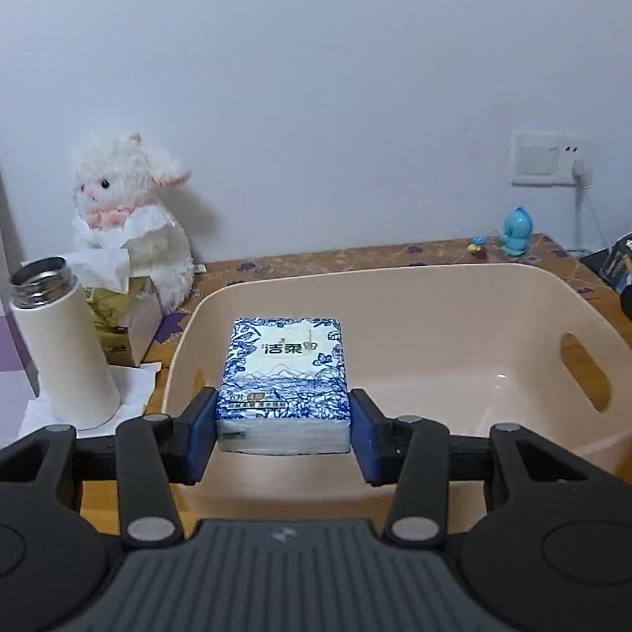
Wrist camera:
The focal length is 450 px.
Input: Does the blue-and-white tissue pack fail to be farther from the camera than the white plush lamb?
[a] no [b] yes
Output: [b] yes
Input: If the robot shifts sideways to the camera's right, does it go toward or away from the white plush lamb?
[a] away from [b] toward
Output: [a] away from
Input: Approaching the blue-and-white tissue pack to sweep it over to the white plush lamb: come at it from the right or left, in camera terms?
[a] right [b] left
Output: [a] right
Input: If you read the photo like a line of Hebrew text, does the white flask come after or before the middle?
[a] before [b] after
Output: [b] after
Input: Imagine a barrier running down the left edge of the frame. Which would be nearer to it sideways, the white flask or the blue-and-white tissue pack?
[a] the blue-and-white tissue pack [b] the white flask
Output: [b] the white flask
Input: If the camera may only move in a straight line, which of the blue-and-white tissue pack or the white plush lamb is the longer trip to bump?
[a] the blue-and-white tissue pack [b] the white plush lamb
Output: [b] the white plush lamb
